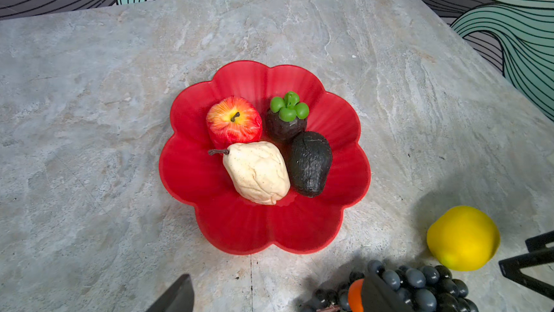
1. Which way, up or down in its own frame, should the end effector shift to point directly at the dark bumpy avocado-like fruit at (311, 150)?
Down
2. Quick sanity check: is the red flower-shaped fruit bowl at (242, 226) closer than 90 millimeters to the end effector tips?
No
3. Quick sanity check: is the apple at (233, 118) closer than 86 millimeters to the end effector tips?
No
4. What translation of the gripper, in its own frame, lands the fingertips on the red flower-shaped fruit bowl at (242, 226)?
Left: 36 millimeters / down: 81 millimeters / forward: 119 millimeters
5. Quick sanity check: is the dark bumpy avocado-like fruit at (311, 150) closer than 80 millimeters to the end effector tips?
No
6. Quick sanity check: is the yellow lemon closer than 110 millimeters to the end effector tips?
No
